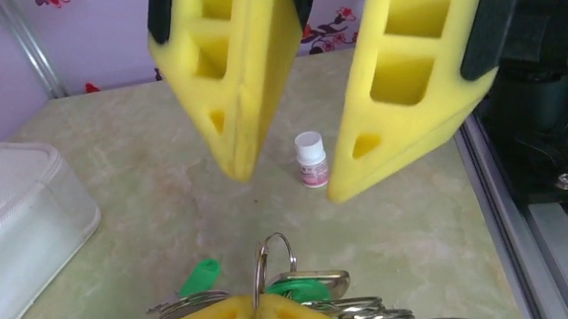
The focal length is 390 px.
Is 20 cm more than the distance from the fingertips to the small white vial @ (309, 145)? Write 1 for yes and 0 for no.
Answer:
0
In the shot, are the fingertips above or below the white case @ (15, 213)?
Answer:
below
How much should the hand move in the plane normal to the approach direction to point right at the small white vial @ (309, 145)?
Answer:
right 1.9 in, down 3.3 in
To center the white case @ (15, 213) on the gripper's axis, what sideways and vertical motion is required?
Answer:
left 8.3 in, down 5.0 in
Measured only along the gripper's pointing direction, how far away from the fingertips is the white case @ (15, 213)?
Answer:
8.0 in
